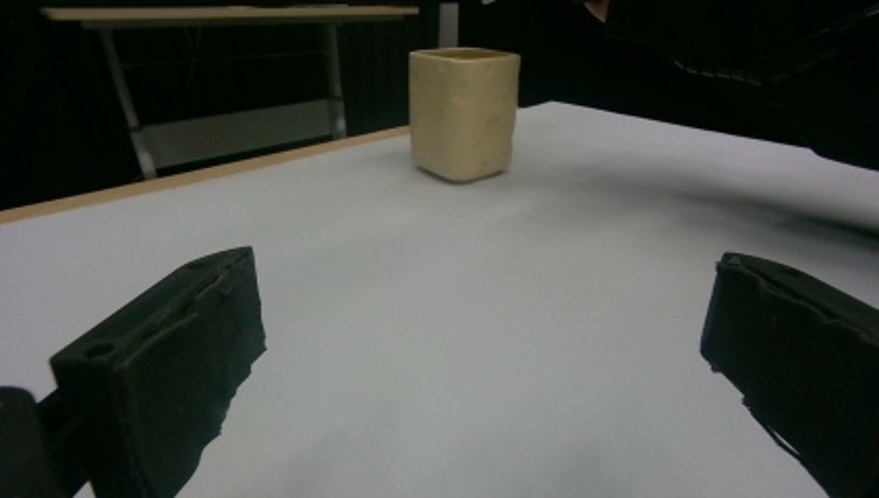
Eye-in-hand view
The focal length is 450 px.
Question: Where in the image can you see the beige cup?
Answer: 463,113

